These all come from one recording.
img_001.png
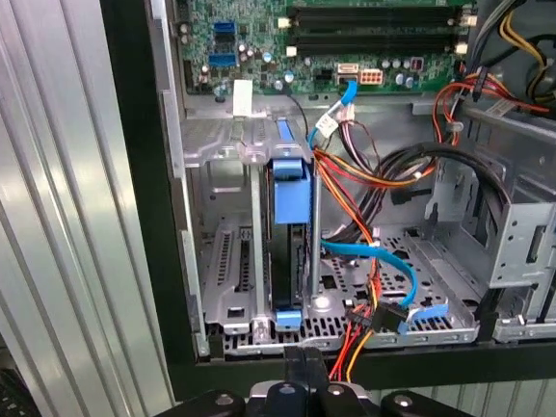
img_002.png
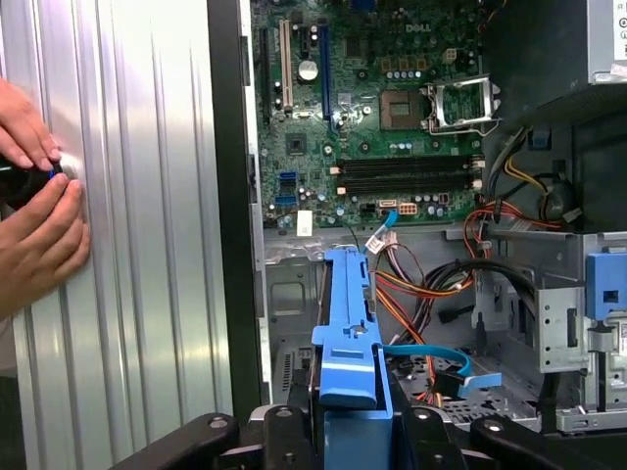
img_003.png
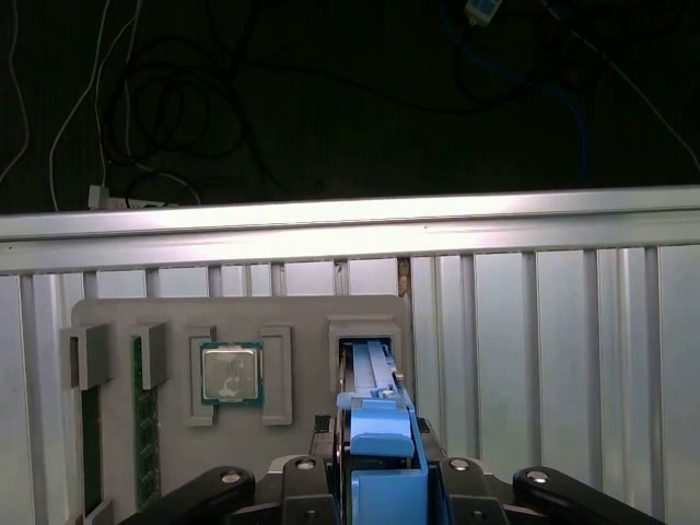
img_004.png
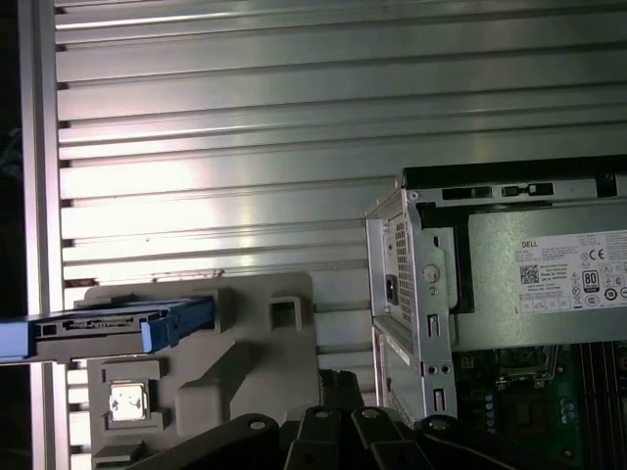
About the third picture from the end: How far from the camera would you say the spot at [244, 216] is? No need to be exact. Roughly 250 millimetres from the viewpoint.
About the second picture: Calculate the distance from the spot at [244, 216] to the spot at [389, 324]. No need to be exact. Roughly 214 millimetres.
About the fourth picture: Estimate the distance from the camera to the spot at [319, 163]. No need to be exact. 380 millimetres or so.
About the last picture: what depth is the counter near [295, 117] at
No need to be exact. Maybe 382 millimetres.
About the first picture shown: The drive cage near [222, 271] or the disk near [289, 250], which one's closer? The disk, it seems.
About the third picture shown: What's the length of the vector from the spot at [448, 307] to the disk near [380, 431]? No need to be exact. Looks like 163 millimetres.
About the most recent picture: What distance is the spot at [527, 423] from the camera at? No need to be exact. I'd estimate 344 millimetres.
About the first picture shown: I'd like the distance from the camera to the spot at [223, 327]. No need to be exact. About 262 millimetres.
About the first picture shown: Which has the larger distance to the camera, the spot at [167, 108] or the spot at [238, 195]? My answer is the spot at [238, 195].
